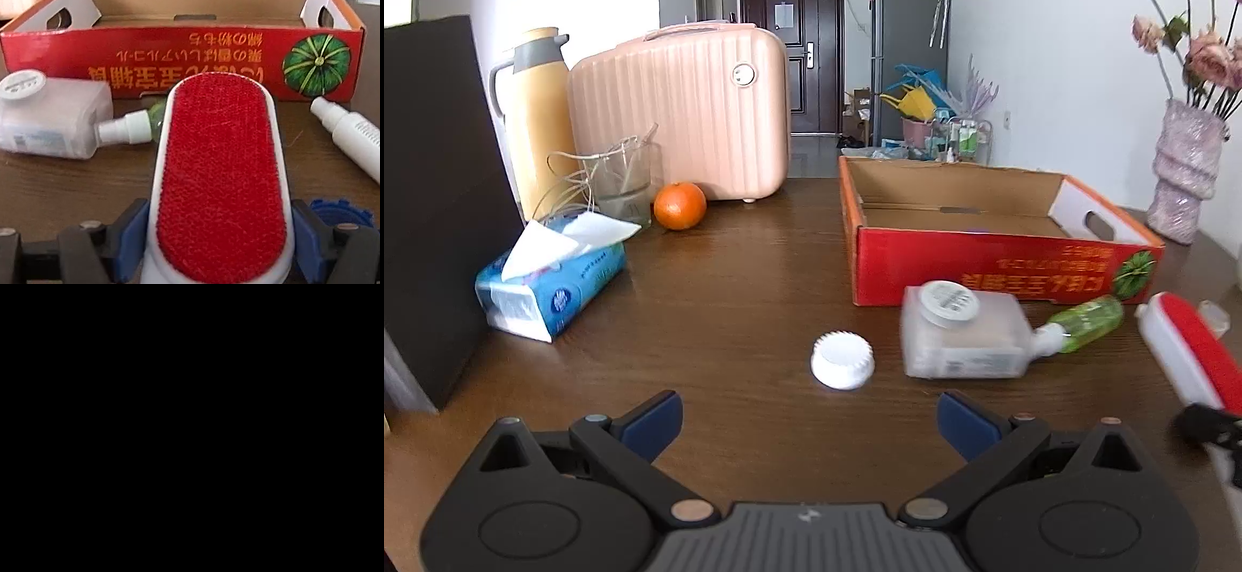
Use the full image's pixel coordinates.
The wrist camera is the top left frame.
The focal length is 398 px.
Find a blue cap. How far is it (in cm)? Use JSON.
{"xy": [342, 210], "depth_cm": 21.3}
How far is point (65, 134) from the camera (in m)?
0.26
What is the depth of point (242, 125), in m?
0.16
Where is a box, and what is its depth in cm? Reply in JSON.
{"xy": [181, 60], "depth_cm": 32.9}
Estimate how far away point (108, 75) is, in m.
0.34
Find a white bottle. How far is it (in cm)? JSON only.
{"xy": [363, 143], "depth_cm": 26.0}
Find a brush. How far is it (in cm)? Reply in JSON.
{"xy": [221, 183], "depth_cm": 13.7}
